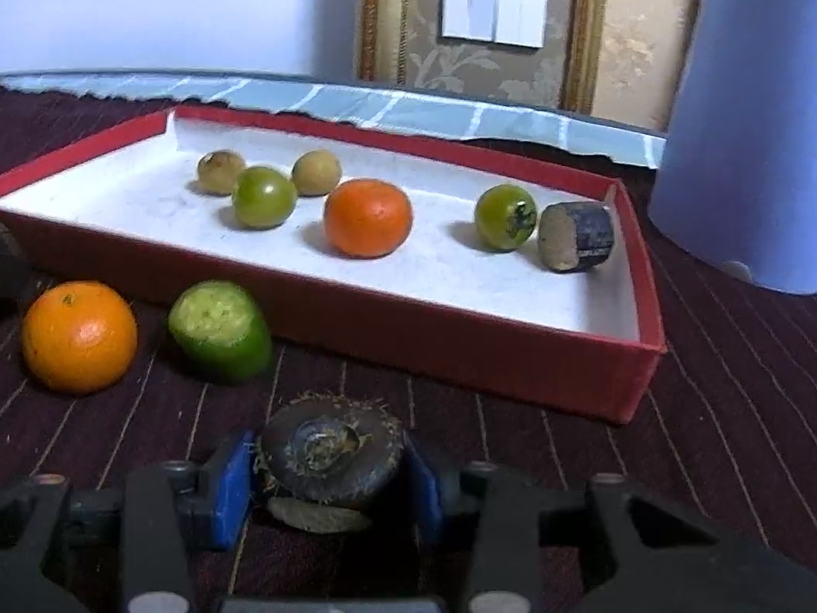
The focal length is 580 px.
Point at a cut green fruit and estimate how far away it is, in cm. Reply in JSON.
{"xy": [221, 331], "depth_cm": 19.1}
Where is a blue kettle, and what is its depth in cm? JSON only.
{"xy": [784, 117], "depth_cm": 24.7}
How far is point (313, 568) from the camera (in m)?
0.13
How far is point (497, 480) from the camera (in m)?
0.09
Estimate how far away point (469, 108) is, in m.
0.57
